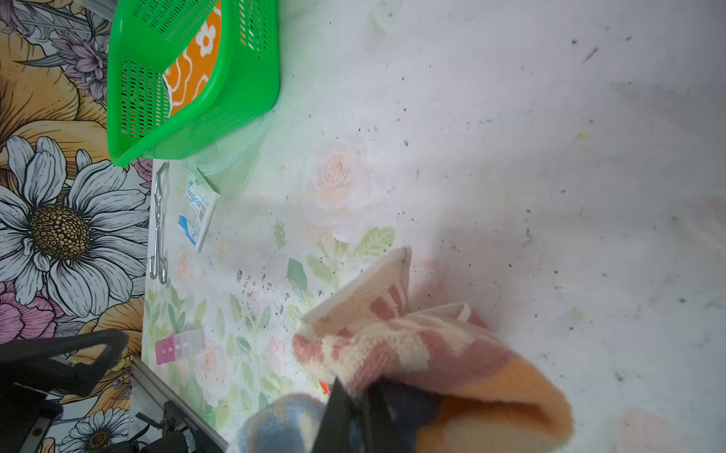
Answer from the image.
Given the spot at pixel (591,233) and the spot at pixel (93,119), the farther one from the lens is the spot at pixel (93,119).
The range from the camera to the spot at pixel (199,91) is forty-one centimetres.
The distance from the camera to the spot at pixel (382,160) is twenty-five centimetres.
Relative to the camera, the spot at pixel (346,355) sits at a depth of eight centimetres.
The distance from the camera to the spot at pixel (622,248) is sixteen centimetres.
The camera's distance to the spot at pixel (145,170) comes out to sixty-one centimetres.
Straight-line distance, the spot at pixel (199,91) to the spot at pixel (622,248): fifty-four centimetres.
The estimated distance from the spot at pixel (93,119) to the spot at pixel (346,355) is seventy-six centimetres.
